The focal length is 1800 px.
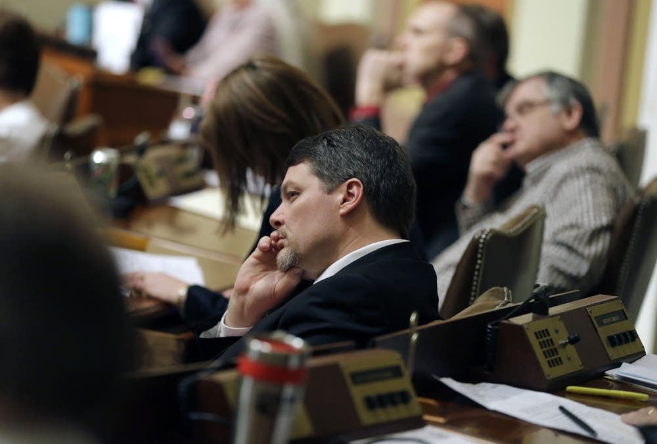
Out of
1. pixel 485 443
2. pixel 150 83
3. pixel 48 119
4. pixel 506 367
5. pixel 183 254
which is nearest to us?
pixel 485 443

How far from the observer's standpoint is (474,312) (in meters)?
3.48

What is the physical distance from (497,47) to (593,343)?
517 centimetres

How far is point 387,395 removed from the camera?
8.38ft

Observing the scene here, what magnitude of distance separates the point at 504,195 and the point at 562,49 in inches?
163

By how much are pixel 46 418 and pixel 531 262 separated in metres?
3.11

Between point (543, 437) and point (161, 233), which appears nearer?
point (543, 437)

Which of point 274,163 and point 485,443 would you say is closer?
point 485,443

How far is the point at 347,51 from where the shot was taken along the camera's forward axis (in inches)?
476

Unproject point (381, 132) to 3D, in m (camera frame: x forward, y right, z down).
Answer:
(3.63, 0.11, -0.18)

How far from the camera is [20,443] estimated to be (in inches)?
63.0

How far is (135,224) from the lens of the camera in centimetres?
596

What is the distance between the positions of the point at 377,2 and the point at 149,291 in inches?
396

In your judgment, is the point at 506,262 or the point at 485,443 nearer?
the point at 485,443

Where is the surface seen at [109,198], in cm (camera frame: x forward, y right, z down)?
(618, -75, -8)

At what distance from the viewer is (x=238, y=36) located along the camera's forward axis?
41.0 ft

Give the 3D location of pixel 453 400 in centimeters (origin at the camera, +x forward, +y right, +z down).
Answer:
(307, 21, 30)

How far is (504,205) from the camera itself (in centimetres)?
626

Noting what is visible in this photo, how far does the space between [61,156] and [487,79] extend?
5.76ft

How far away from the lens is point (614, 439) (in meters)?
2.79

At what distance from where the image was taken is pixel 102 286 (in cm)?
158

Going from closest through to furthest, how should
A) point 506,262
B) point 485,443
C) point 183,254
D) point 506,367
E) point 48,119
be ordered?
point 485,443, point 506,367, point 506,262, point 183,254, point 48,119

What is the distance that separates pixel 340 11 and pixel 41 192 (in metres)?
13.8
